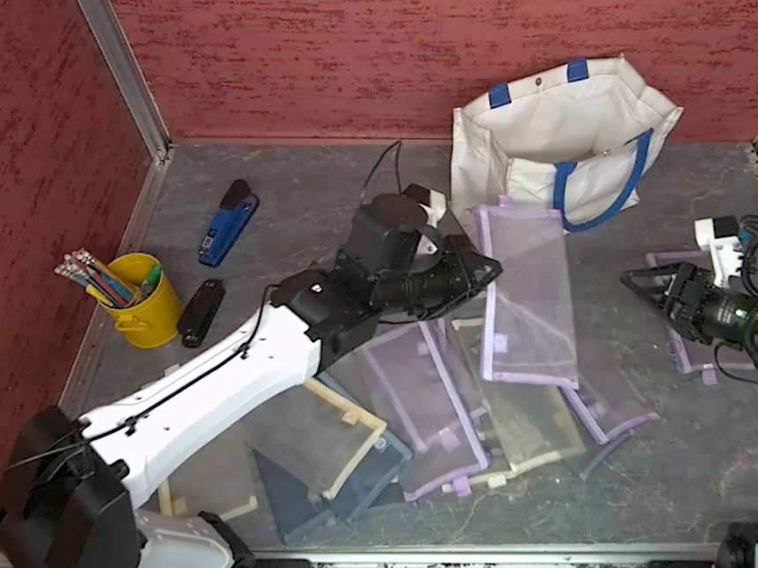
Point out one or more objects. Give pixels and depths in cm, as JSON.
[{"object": "dark blue mesh pouch", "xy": [299, 512], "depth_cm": 81.0}, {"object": "beige trim mesh pouch", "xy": [335, 436], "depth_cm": 84.8}]
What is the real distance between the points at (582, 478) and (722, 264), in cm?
32.7
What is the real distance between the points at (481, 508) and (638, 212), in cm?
57.7
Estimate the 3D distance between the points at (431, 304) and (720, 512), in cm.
49.4
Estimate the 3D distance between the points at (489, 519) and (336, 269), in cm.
43.0
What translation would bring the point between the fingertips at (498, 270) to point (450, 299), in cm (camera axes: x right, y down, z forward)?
-6.0, 2.3, -8.0
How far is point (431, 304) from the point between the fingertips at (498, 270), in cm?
12.0
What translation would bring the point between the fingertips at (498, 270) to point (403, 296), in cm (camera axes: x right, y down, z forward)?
-10.8, 1.3, -12.2
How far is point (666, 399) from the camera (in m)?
0.916
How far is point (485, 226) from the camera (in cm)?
78.5
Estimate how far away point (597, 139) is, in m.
1.169
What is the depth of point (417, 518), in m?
0.813
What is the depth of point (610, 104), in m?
1.093
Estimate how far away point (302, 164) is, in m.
1.201
